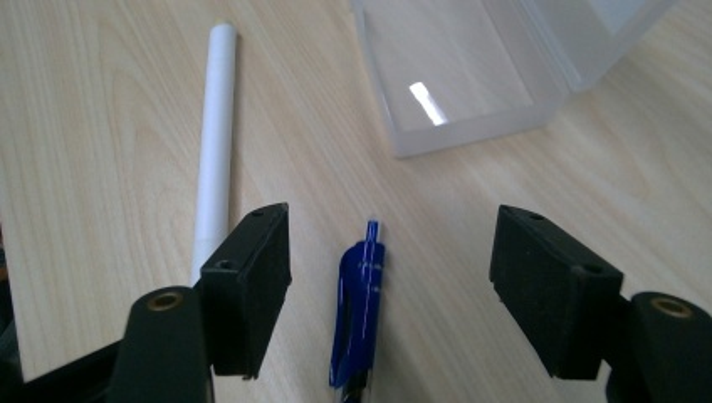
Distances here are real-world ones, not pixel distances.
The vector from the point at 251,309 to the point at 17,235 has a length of 6.0 in.
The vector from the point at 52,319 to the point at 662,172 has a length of 9.8 in.
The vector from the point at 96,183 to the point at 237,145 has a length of 2.6 in.
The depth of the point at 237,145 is 6.5 in.
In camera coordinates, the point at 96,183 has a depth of 6.5 in.
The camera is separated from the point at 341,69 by 7.1 in.
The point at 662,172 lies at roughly 5.8 in from the camera.
